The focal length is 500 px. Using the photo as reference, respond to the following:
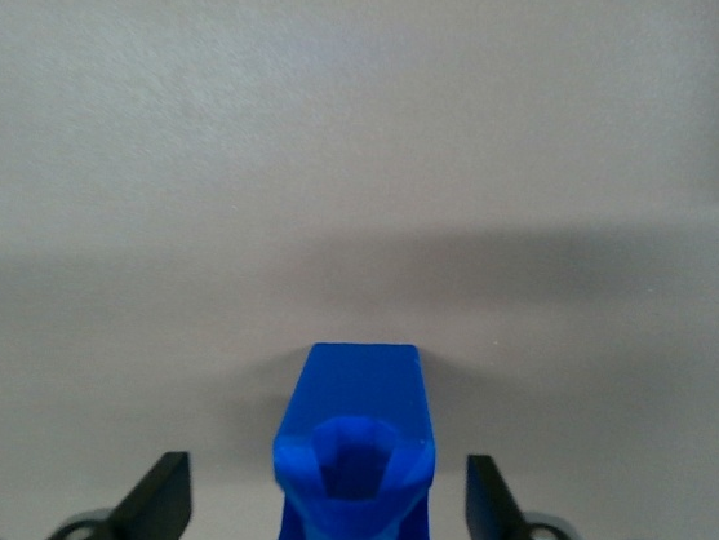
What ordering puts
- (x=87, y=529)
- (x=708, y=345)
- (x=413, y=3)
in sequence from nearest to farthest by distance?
(x=87, y=529), (x=413, y=3), (x=708, y=345)

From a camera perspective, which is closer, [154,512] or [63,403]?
[154,512]

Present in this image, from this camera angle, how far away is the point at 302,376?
181 mm

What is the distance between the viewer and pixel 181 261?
0.211 meters

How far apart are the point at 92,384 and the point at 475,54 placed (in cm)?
21.4

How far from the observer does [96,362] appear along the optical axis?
221mm

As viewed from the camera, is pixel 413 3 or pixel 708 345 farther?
pixel 708 345

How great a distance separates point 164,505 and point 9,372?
0.152 m

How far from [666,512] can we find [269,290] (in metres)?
0.210

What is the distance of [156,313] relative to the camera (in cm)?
21.5

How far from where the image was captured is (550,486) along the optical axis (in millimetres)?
224

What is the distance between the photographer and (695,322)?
0.205m

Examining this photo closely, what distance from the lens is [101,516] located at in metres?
0.114

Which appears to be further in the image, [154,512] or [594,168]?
[594,168]

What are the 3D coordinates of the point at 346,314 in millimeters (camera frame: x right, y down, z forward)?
(-5, 19, 212)

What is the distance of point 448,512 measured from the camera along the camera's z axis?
0.229 meters

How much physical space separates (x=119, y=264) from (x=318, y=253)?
85mm

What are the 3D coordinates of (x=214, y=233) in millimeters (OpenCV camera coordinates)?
(-60, -15, 208)

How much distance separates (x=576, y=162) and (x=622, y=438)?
12.5 centimetres

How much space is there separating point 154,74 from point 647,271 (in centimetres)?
21.3

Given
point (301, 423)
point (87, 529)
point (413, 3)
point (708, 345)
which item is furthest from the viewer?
point (708, 345)

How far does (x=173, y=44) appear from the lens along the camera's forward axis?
19.4cm

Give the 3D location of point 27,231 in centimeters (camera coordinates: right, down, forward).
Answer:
(-14.0, -1.6, 21.1)
